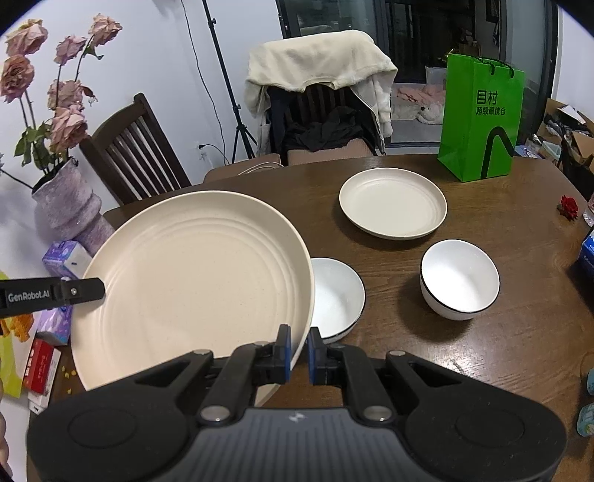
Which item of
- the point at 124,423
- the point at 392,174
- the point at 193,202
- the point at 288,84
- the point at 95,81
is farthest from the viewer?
the point at 288,84

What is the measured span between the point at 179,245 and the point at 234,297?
0.07 metres

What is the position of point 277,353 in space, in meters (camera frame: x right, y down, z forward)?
(-0.008, 0.033, 0.103)

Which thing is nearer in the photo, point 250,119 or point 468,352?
point 468,352

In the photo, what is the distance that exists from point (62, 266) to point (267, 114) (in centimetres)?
106.7

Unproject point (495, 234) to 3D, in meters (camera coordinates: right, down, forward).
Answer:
(0.363, -0.061, 0.412)

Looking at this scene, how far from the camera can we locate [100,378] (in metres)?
0.14

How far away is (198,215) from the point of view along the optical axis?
0.21m

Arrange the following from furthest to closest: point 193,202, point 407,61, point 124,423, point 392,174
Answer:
point 407,61 → point 392,174 → point 193,202 → point 124,423

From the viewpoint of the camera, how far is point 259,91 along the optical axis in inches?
40.05

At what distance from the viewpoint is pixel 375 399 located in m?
0.06

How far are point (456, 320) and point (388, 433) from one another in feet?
1.05

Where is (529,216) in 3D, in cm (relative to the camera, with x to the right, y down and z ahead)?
(49.0, -10.8, 42.3)

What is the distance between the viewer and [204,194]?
20.4 cm

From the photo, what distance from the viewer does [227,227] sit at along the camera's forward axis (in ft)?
0.68

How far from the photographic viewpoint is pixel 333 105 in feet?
3.73

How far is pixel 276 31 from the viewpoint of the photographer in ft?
4.03

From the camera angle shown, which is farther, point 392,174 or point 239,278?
point 392,174

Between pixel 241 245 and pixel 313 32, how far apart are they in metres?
1.90

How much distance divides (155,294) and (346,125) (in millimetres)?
1228

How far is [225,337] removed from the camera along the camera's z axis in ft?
0.56

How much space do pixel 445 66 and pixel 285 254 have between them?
4.14 metres

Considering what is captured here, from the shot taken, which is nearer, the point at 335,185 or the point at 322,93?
the point at 335,185
